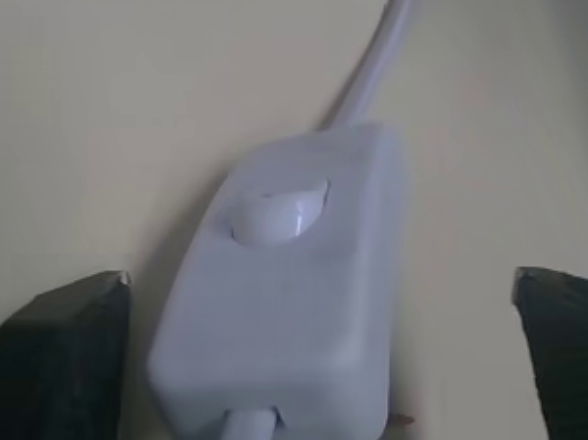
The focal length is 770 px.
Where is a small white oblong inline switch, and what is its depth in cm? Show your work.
Location: (267, 220)
Edge pixels: (232, 227), (322, 209)
Size in the image = √((322 - 232)² + (227 - 209)²) = 92 px
Actual size ≈ 1.2 cm
Distance from the camera = focal length × actual size / size in the image = 770 × 1.2 / 92 = 10.0 cm
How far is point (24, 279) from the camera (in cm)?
10.5
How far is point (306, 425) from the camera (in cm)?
8.2
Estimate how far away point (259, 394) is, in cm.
8.1
